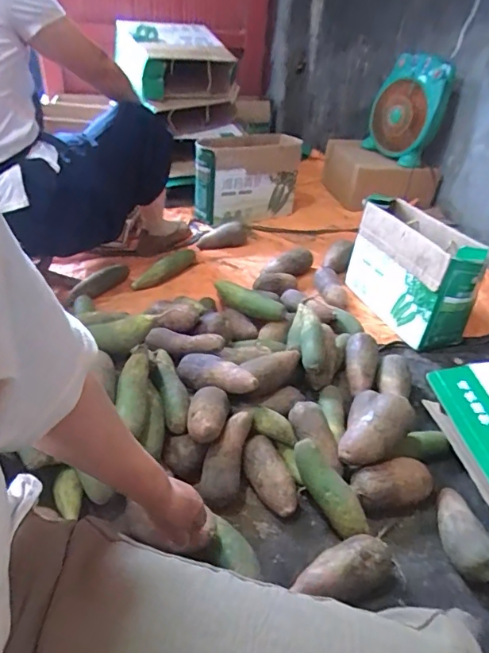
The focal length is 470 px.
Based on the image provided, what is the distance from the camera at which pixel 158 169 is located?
120.5cm

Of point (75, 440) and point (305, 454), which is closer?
point (75, 440)

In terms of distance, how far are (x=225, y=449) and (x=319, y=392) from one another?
10.68 inches

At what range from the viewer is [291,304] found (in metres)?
1.190

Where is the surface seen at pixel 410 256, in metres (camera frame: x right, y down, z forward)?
(0.393, -0.165, 1.124)

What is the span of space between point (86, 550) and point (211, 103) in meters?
1.457

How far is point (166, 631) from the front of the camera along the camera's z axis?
0.911 feet

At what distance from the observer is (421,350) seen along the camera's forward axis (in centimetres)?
115.8

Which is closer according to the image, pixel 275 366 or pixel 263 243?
pixel 275 366

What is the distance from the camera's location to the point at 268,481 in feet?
2.625

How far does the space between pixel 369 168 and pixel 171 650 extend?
1604 mm

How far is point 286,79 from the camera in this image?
5.933ft

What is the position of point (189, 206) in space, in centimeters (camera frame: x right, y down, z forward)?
(-18.0, -38.9, 154.2)

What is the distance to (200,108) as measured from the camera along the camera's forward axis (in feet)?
5.003

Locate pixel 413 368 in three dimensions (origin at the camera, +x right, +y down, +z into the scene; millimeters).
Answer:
(385, 95, 1081)

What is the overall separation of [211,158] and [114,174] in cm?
29.2

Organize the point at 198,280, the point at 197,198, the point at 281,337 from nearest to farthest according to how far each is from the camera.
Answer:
the point at 281,337 → the point at 198,280 → the point at 197,198

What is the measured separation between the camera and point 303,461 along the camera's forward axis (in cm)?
79.6

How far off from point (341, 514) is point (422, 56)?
4.468ft

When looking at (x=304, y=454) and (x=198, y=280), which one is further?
(x=198, y=280)

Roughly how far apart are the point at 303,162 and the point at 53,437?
1.763 metres

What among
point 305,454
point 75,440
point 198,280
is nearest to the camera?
point 75,440

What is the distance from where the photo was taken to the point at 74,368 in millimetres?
332
